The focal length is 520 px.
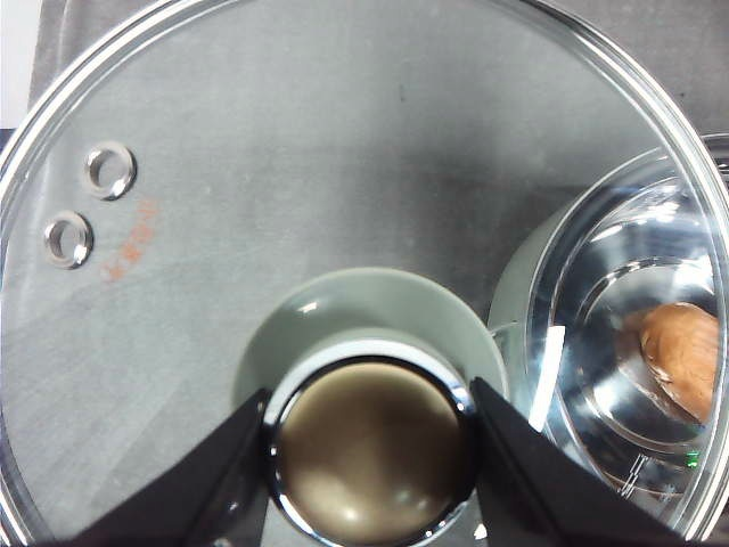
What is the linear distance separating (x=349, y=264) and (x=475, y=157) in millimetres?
145

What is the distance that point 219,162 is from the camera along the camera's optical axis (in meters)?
0.475

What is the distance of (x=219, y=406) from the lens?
0.433m

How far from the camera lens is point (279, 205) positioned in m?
0.462

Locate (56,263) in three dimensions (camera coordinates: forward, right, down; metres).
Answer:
(0.467, -0.290, -0.008)

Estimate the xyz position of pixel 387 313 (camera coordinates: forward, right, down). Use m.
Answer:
(0.125, 0.002, 0.010)

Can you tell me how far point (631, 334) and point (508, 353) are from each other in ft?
0.443

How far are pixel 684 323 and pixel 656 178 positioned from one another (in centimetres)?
9.3

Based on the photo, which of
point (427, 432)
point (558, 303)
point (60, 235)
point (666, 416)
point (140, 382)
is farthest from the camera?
point (60, 235)

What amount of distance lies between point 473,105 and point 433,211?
0.342ft

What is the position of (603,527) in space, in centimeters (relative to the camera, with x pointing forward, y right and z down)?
(7.0, 3.0, 3.4)

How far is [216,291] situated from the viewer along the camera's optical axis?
0.452 metres

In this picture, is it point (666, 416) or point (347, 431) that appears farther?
point (666, 416)

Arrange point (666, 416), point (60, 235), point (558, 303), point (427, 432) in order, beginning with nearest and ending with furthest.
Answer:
point (427, 432)
point (558, 303)
point (666, 416)
point (60, 235)

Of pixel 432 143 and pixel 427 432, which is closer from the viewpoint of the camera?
pixel 427 432

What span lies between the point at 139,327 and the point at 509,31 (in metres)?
0.423

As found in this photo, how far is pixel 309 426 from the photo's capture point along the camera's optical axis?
10.2cm

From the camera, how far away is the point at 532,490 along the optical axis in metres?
0.083

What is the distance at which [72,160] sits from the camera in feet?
1.602

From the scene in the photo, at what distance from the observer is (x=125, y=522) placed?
71 mm

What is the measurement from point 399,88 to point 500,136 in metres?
0.102

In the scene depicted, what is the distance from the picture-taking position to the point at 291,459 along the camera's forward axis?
102mm

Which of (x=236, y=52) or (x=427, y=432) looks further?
(x=236, y=52)
